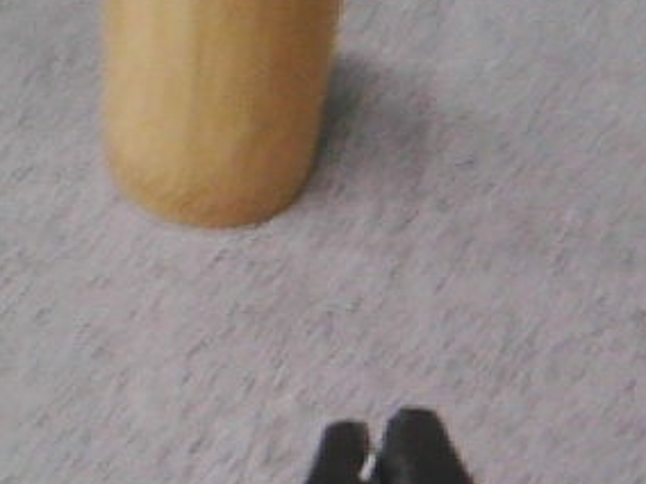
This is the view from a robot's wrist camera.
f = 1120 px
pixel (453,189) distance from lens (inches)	17
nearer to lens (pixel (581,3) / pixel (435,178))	pixel (435,178)
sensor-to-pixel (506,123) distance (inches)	19
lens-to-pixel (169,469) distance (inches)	13
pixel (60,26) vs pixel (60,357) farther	pixel (60,26)
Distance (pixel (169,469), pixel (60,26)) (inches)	9
